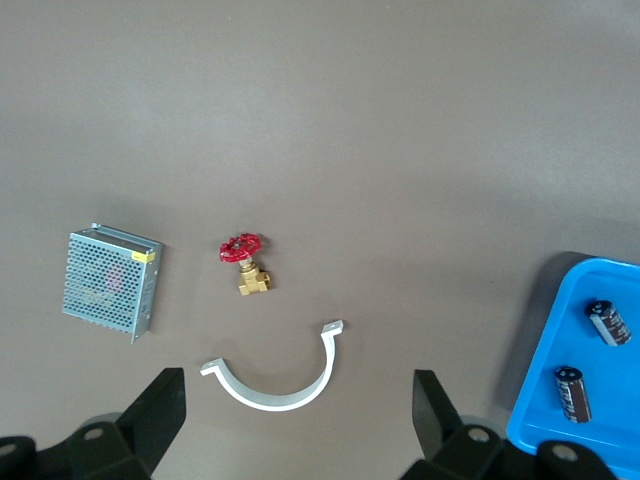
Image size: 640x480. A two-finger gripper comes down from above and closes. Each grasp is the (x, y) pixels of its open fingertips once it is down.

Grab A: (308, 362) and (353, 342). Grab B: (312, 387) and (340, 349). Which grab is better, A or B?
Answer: A

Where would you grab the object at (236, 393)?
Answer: [[301, 376], [313, 404]]

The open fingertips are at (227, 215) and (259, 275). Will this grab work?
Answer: No

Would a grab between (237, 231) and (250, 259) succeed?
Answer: Yes

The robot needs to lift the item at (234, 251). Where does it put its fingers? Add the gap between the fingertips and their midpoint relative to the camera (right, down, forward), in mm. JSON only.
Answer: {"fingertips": [[236, 228], [250, 262]], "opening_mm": 45, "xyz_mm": [-98, 2, 474]}

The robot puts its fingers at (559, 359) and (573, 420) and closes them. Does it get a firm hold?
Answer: Yes

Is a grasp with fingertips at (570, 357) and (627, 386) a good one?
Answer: No

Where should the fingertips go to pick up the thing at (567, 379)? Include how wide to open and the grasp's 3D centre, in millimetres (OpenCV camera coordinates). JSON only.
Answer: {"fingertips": [[546, 393], [588, 386]], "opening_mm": 50, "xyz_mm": [308, 184, 484]}

